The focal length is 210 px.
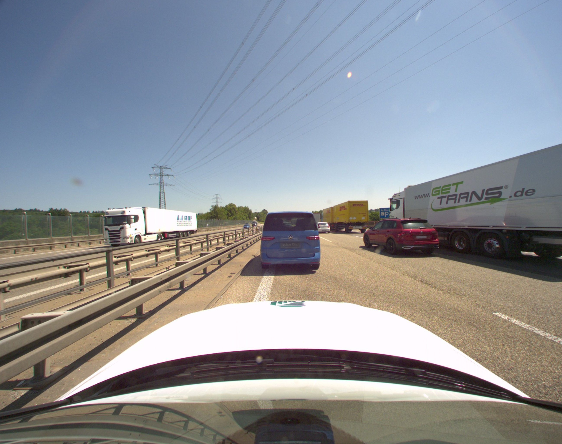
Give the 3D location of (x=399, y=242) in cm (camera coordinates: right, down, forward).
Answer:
(501, 86, 881)

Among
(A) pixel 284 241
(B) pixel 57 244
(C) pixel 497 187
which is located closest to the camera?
(A) pixel 284 241

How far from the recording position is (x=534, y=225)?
257 inches

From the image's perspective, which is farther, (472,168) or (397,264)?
(472,168)

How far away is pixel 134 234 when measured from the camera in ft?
72.7

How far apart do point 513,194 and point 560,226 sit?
1.66 metres

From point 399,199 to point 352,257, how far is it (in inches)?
332

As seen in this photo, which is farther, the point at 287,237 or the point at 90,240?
the point at 90,240

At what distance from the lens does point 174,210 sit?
29705mm

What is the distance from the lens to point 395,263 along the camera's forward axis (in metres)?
7.23

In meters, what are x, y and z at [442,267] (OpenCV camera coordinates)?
(5.09, 1.42, 6.53)

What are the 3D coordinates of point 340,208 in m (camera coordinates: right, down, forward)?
(8.43, -1.91, 29.69)

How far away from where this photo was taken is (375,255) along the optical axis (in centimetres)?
907

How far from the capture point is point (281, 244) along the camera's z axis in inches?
239

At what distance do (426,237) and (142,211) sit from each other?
25758 millimetres

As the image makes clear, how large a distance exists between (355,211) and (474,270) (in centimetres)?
2046

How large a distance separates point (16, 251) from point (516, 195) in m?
33.6

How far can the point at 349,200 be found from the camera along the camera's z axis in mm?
26094

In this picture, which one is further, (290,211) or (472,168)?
(472,168)

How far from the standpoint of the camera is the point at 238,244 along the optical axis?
9033 millimetres

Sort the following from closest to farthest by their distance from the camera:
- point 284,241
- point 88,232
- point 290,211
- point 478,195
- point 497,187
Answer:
point 284,241 → point 290,211 → point 497,187 → point 478,195 → point 88,232

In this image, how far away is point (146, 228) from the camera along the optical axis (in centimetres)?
2347

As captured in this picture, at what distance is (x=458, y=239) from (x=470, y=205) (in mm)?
1719
